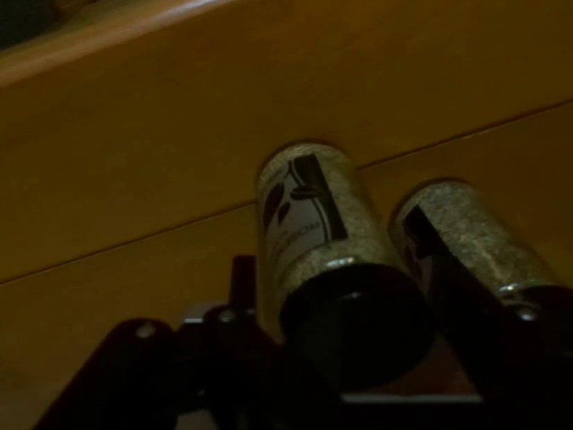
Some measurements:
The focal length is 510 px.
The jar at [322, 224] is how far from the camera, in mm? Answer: 170 millimetres
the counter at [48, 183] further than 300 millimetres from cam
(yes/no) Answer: No
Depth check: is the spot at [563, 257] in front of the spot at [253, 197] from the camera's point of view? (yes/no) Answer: No
